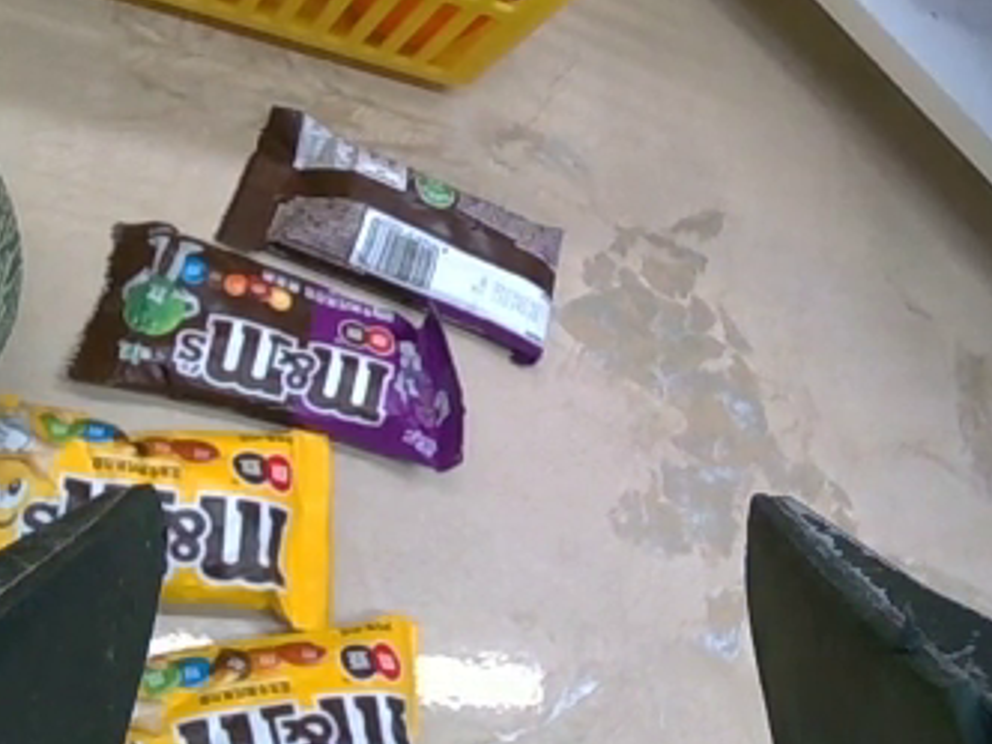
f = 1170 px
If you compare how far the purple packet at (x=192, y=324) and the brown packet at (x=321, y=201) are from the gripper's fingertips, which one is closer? The purple packet.
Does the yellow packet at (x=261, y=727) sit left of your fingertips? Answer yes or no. Yes.
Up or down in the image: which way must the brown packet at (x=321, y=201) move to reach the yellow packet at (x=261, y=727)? Down.
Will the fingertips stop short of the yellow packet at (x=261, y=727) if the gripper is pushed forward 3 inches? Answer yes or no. No.
